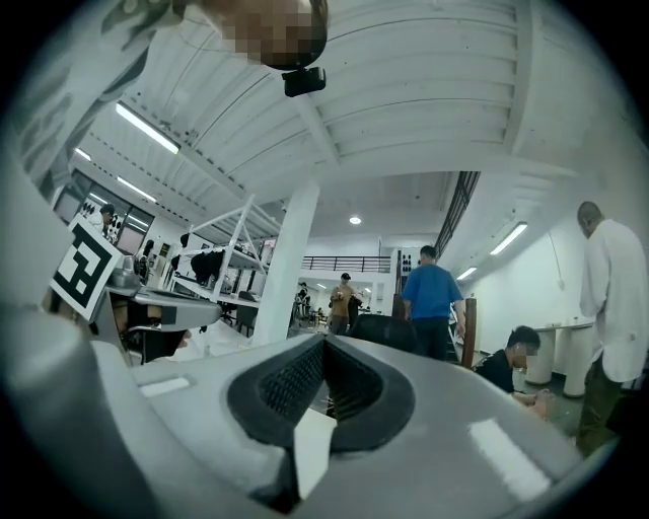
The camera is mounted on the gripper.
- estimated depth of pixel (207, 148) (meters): 1.486
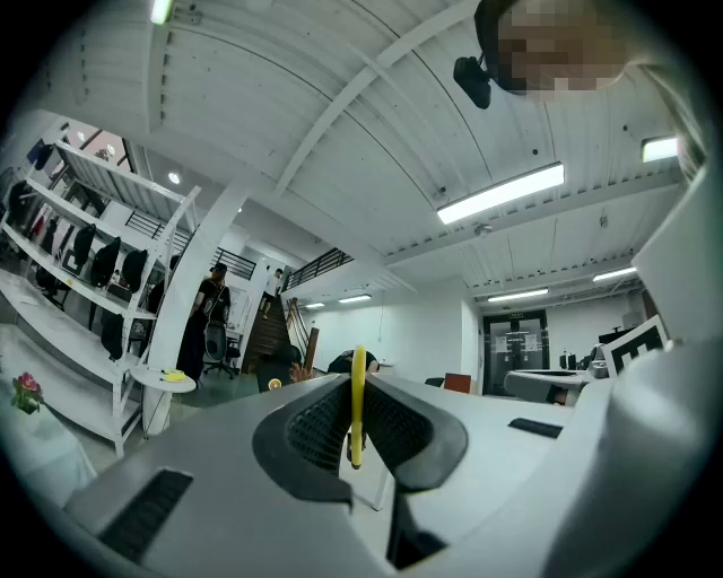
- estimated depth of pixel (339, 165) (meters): 1.516
